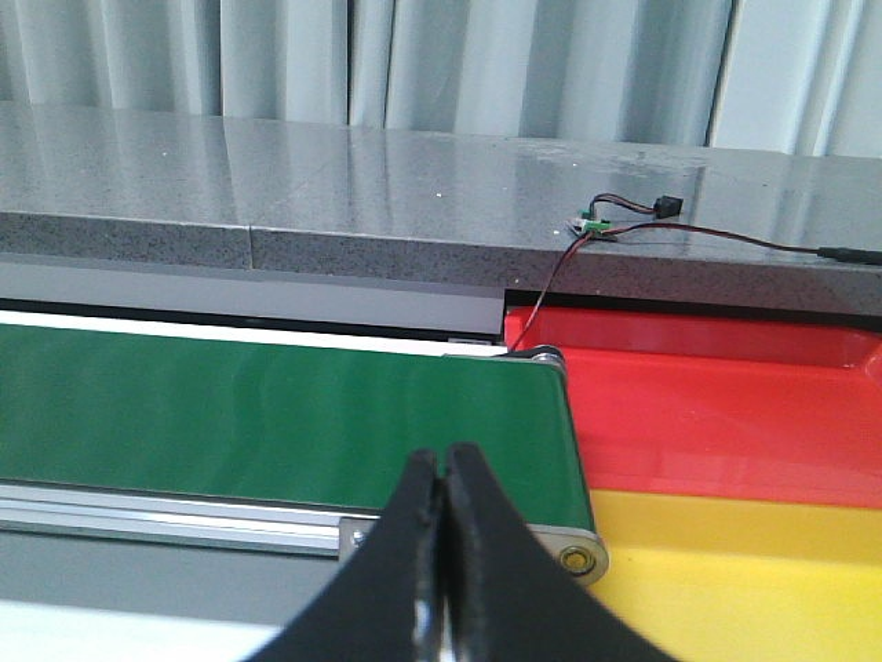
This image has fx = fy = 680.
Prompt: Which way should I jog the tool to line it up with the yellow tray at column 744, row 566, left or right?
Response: right

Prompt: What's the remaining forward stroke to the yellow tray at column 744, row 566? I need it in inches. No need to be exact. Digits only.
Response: 8

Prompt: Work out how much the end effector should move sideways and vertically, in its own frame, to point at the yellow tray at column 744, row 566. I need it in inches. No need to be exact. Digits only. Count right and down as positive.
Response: 6, 7

